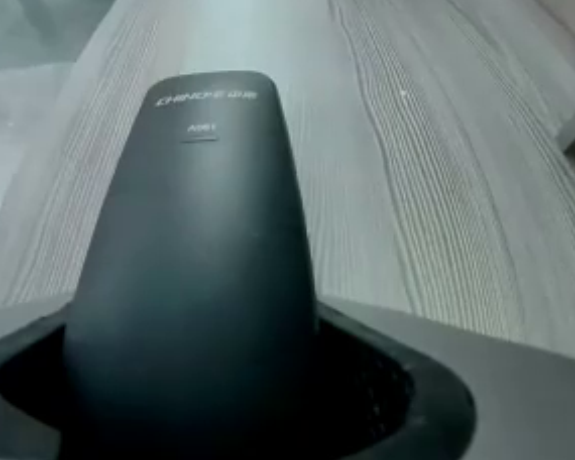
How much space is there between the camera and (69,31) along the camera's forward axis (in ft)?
2.728

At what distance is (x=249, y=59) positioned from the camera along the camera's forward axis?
173mm

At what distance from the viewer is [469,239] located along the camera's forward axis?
13.7 centimetres

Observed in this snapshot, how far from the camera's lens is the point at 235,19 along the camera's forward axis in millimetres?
192

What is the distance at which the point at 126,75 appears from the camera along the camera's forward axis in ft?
0.531

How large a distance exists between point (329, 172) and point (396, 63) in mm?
101

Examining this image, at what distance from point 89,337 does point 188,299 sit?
29 millimetres

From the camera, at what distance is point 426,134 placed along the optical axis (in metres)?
0.158

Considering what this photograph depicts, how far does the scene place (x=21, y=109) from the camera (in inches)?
33.40

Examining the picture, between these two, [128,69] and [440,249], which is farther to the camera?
[128,69]

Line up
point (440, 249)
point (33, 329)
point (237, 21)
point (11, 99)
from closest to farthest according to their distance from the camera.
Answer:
1. point (33, 329)
2. point (440, 249)
3. point (237, 21)
4. point (11, 99)

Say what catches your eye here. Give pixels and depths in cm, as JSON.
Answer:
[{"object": "table", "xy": [454, 111], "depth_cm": 16.6}, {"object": "telephone", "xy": [194, 233], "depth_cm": 8.5}]

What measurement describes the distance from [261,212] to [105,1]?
1.509 m

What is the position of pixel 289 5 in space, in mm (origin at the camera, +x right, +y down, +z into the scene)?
(10, -177, 204)

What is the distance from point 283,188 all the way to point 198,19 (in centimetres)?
18.5

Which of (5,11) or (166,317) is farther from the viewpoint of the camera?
(5,11)

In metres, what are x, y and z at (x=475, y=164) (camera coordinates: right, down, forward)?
(0.099, -0.029, 0.153)

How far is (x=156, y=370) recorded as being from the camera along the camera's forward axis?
70 millimetres
